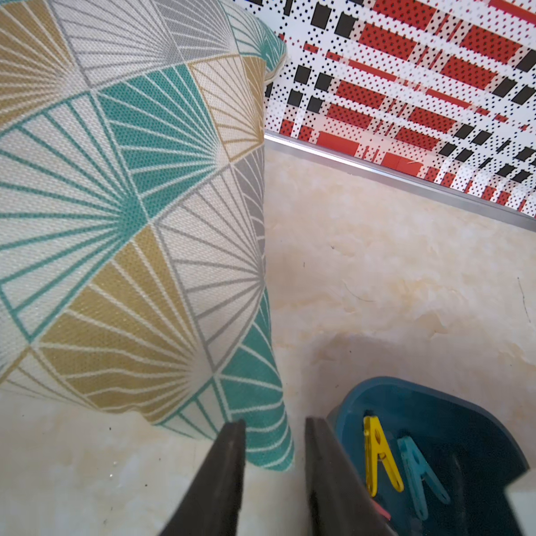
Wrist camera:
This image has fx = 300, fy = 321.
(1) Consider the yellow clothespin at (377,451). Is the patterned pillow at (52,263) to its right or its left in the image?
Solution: left
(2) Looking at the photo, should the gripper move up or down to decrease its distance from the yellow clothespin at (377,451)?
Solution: down
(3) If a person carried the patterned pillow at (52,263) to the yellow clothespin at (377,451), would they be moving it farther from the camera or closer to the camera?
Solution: farther
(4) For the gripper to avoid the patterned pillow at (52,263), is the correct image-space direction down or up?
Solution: down
